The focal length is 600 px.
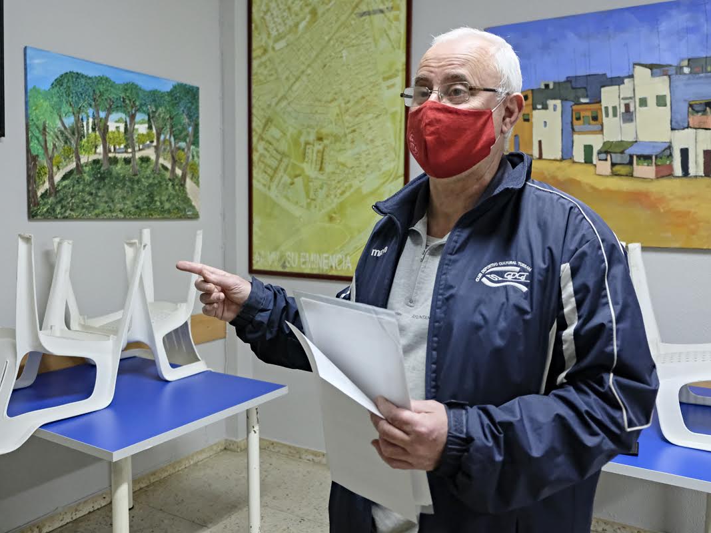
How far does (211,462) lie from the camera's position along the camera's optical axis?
3.29 m

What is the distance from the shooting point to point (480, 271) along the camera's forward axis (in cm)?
107

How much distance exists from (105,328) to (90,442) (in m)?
0.73

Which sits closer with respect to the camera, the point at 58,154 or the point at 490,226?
the point at 490,226

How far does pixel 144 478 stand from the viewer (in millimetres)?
2956

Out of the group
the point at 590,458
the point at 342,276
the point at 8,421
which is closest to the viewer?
the point at 590,458

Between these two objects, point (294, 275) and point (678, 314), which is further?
point (294, 275)

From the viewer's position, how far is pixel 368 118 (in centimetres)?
301

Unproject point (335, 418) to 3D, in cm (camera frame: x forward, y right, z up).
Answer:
(107, -4, -27)

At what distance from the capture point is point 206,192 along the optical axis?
3.31 m

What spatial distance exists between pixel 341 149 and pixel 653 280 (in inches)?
62.3

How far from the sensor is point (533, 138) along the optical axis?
2.62 metres

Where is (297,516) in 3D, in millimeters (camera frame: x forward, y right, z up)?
(2727, -265, -1138)

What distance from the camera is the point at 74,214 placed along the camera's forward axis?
2.60 m

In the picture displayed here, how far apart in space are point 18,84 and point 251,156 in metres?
1.26

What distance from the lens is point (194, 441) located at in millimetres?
3265

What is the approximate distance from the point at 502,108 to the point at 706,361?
3.80ft

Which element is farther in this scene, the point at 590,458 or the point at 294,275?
the point at 294,275

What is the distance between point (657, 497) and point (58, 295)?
2475 mm

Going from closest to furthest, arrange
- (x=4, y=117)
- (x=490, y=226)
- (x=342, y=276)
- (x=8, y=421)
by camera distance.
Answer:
(x=490, y=226)
(x=8, y=421)
(x=4, y=117)
(x=342, y=276)

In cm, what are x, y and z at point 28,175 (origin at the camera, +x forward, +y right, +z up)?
(243, -134, 37)

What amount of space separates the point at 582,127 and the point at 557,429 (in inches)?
74.8

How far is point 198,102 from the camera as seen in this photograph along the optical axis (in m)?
3.20
